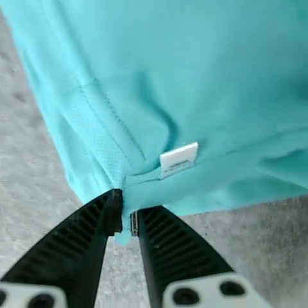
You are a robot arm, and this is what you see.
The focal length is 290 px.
how far between the shirt at (195, 96) and the point at (169, 79)
14 mm

how far between the point at (206, 101) and the point at (107, 127)
46 mm

how far between the point at (92, 226) and the point at (170, 226)
28 mm

how far between the point at (307, 251) and the point at (65, 79)
202 mm

